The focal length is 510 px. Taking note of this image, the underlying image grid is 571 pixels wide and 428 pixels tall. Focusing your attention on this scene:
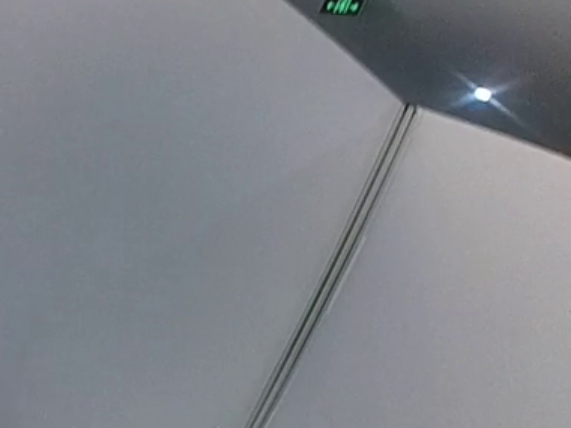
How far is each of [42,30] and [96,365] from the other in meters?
0.540

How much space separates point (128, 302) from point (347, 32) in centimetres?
299.7

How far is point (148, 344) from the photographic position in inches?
33.39

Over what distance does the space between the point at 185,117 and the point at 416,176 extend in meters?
0.537

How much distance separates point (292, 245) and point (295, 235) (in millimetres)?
23

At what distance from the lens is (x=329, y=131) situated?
3.178ft

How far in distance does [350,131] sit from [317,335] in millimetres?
455

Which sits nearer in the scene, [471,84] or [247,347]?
[247,347]

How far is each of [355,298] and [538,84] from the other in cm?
227.6

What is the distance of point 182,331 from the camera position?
89.3 cm

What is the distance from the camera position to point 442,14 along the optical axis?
258.8 centimetres

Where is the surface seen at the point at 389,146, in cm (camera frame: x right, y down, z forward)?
(23.1, -15.0, 110.4)

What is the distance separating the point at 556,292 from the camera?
808 mm

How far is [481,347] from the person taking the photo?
0.870 meters

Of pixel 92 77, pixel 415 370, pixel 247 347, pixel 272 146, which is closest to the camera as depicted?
pixel 92 77

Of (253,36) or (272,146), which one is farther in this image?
(272,146)

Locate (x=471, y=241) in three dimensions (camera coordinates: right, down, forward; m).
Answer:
(0.362, 0.049, 0.946)

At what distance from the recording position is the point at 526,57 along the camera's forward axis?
98.65 inches

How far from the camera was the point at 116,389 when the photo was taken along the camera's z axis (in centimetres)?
83.1

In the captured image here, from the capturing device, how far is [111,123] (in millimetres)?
673

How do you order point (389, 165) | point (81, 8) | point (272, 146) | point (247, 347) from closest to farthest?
point (81, 8), point (272, 146), point (247, 347), point (389, 165)

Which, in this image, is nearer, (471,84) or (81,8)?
(81,8)

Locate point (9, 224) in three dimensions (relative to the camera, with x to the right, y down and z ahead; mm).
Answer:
(-371, 9, 614)
